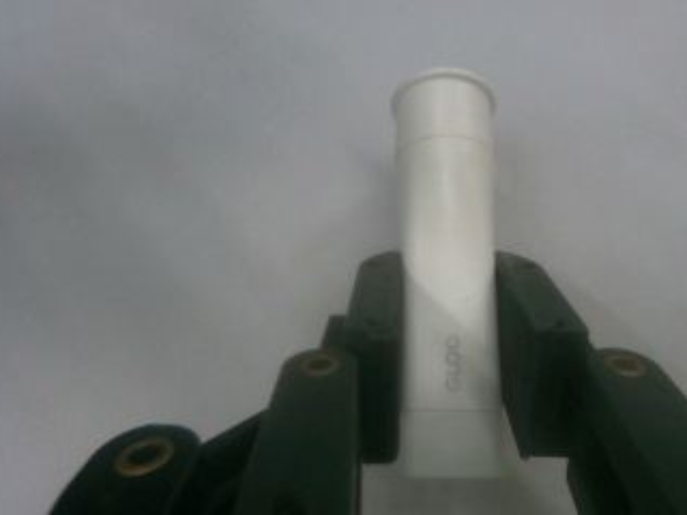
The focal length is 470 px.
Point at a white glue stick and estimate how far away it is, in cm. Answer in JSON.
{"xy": [447, 290], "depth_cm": 8.0}
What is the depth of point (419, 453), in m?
0.078
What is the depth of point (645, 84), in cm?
14.9
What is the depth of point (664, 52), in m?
0.154
